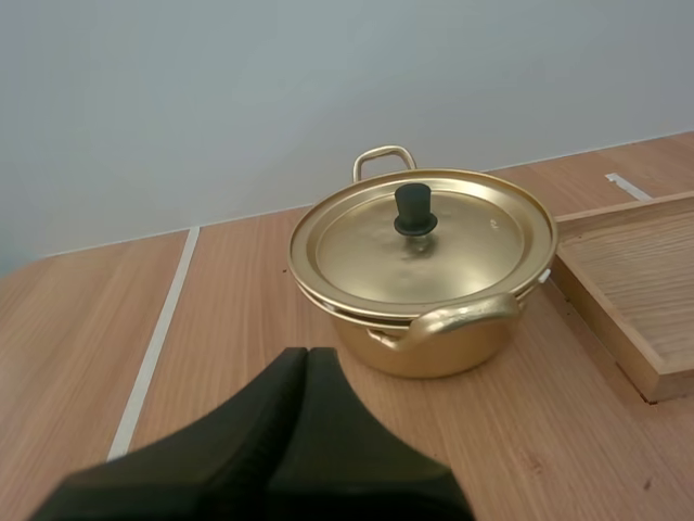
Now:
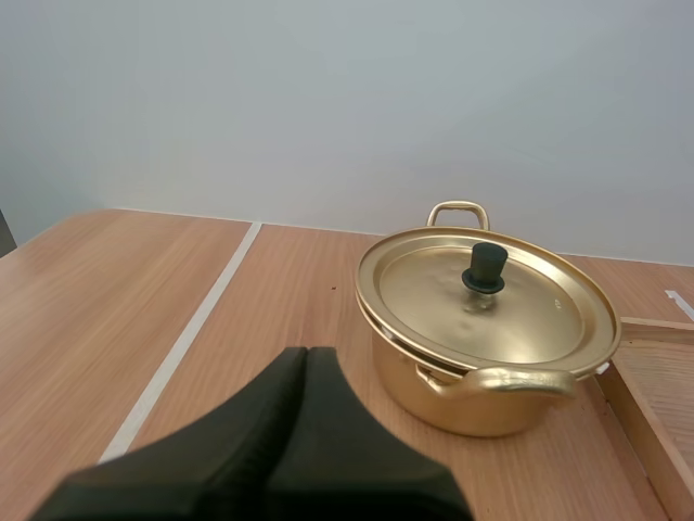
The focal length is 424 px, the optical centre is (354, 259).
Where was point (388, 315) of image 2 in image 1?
[328, 288]
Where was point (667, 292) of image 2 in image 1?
[608, 176]
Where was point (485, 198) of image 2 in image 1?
[410, 135]
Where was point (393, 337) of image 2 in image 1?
[335, 308]
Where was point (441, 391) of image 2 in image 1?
[396, 346]
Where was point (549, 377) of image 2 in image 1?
[487, 304]
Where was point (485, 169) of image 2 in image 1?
[401, 107]
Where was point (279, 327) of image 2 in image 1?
[238, 327]
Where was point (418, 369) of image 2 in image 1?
[370, 332]
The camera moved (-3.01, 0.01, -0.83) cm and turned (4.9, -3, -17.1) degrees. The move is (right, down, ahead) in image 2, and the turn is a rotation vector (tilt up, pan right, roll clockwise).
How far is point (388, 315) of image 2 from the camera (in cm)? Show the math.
In image 1: (328, 288)
Lens distortion: small
Without the rotation = (328, 288) rotated by (-4.9, 3, 17.1) degrees = (337, 318)
Disparity in x = 337 − 388 = -51 px
Pixels from centre = 337 − 354 = -17 px
Depth = (focal length × move right − pixels from centre × move ahead) ÷ disparity = (424 × (-3.01) − (-17) × (-0.83)) ÷ (-51) = (-1276.24 − 14.11) ÷ (-51) = -1290.35 ÷ (-51) = 25.3 cm
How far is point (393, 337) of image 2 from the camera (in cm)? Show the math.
In image 1: (335, 308)
Lens distortion: small
Without the rotation = (335, 308) rotated by (-4.9, 3, 17.1) degrees = (338, 340)
Disparity in x = 338 − 393 = -55 px
Pixels from centre = 338 − 354 = -16 px
Depth = (focal length × move right − pixels from centre × move ahead) ÷ disparity = (424 × (-3.01) − (-16) × (-0.83)) ÷ (-55) = (-1276.24 − 13.28) ÷ (-55) = -1289.52 ÷ (-55) = 23.4 cm
